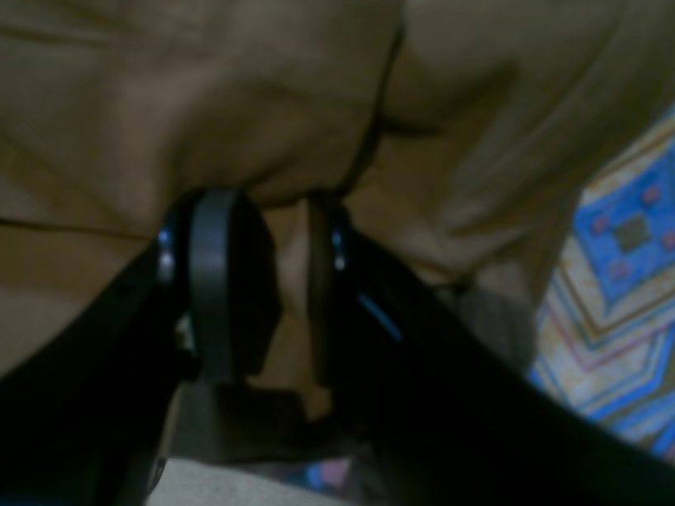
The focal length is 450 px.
Can you measure the point at <293, 285> to the point at <507, 120>? In metres, please. Leave out the unit.
0.055
the point at <253, 358> further than 0.2 metres from cam
Yes or no?
No
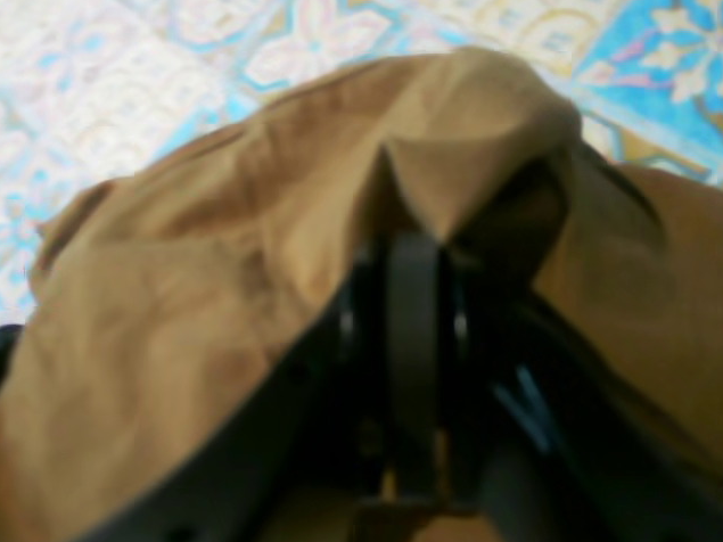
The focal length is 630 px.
Can you measure the point at <37, 59> to the point at <586, 471>? In metres, please. Leave out the unit.
0.482
the point at <233, 87> further than 0.9 metres from cam
Yes or no?
No
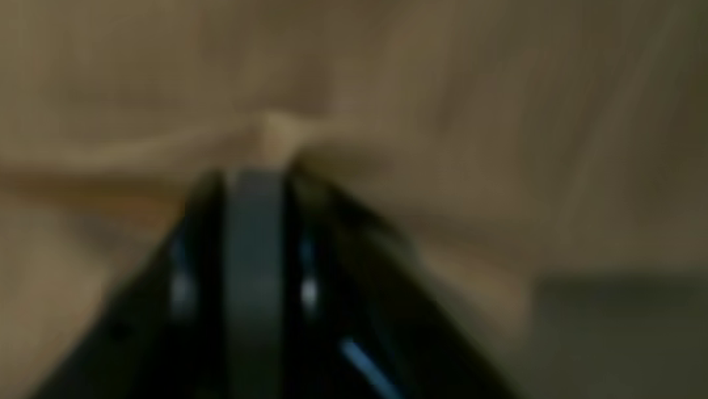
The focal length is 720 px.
Can you measure the point at <203, 154> to the point at <401, 328>? In metres, please. Leave out the unit.
0.066
the point at <401, 328> further than 0.042 metres from cam
Yes or no?
Yes
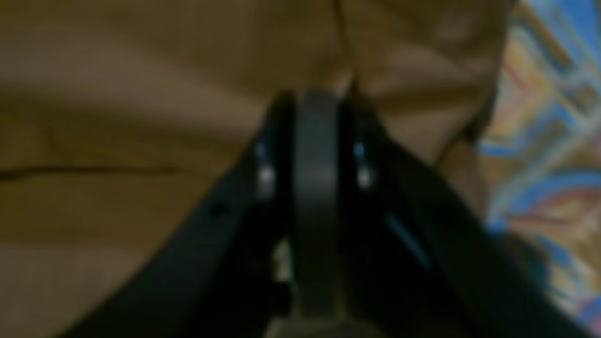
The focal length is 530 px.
Can you measure the point at <596, 296> to the point at <259, 179>? In metres, please. Leave out the unit.
0.110
the point at <568, 88> further than 0.2 metres from cam
Yes or no?
No
